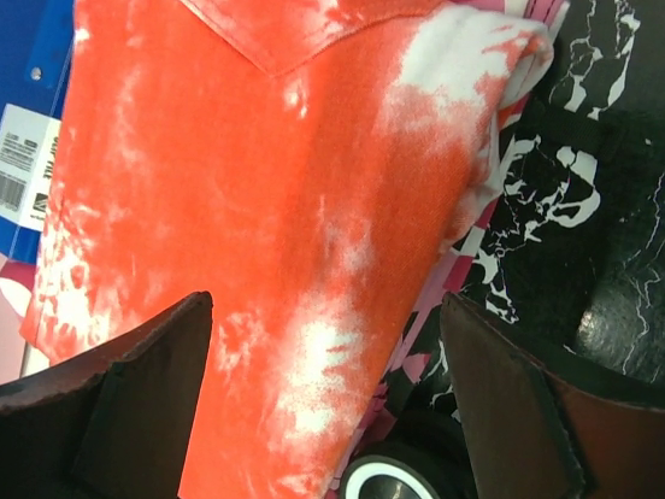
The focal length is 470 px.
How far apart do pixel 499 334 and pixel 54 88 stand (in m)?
0.30

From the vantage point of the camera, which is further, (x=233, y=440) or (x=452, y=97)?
(x=233, y=440)

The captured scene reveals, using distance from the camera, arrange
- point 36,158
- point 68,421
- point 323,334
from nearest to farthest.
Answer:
point 68,421
point 323,334
point 36,158

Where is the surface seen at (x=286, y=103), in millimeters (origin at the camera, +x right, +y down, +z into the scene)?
(-19, -60, 192)

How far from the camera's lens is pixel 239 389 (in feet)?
0.68

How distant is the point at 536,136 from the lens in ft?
0.70

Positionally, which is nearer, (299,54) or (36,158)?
(299,54)

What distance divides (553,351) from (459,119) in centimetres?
8.5

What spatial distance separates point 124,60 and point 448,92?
0.17m

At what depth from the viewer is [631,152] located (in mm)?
198

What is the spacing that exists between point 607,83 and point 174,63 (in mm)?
196

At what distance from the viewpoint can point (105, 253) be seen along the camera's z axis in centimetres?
25.5

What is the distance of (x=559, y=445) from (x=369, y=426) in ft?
0.51

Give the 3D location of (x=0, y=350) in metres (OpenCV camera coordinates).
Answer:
(-0.269, 0.082, 0.379)

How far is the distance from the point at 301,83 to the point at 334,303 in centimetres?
8.8

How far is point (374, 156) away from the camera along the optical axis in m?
0.17

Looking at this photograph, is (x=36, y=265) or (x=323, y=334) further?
(x=36, y=265)

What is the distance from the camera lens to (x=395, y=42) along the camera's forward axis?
0.16 metres

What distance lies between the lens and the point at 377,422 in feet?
0.73

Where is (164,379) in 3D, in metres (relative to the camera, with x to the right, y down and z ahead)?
(-0.038, 0.029, 0.106)

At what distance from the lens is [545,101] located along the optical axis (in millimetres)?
210

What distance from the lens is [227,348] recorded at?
8.40 inches

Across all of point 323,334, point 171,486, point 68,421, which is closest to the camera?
point 68,421
